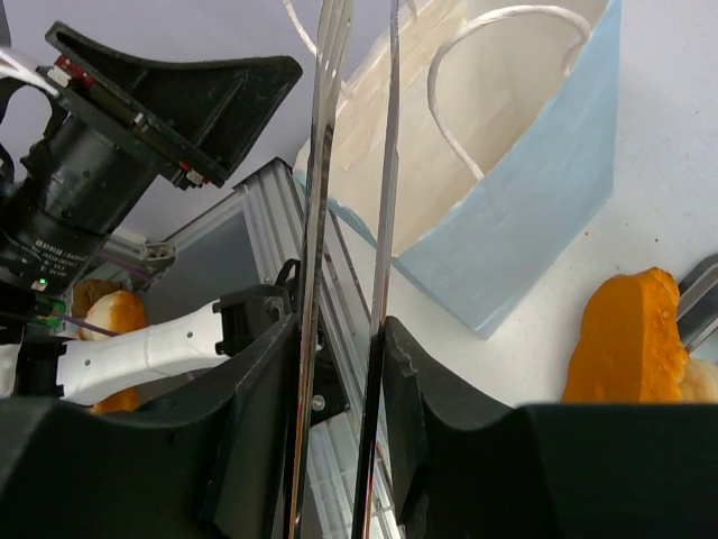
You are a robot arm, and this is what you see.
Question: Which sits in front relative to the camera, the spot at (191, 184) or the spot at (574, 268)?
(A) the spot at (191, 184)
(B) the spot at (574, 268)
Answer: A

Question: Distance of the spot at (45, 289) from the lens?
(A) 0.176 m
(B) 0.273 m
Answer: B

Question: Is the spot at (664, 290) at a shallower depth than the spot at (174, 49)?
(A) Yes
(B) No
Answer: A

